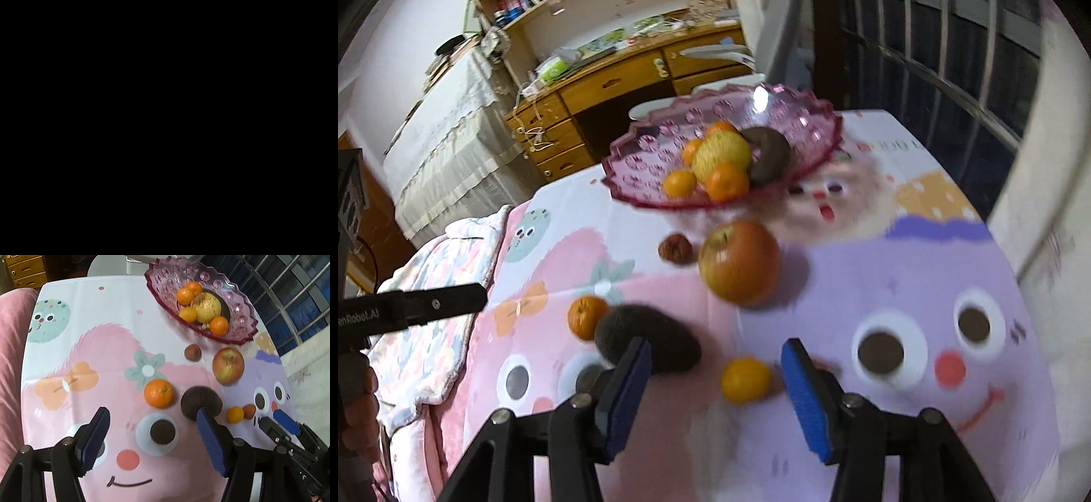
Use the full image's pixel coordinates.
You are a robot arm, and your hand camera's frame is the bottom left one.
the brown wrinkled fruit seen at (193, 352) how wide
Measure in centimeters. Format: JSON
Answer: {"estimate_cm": 3.3}
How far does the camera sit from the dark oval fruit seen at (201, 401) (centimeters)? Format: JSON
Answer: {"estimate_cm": 21.0}
